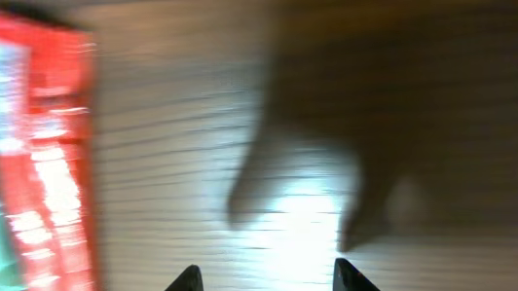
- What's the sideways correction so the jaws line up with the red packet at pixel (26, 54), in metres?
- 0.067 m left
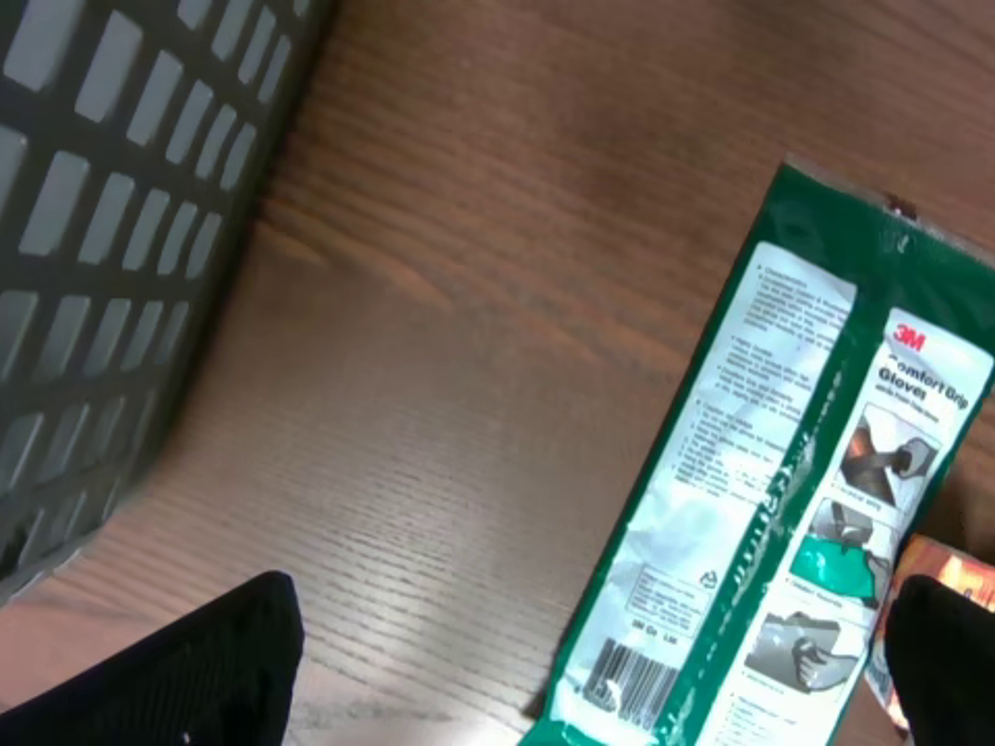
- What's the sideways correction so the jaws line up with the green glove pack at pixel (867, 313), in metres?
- 0.130 m right
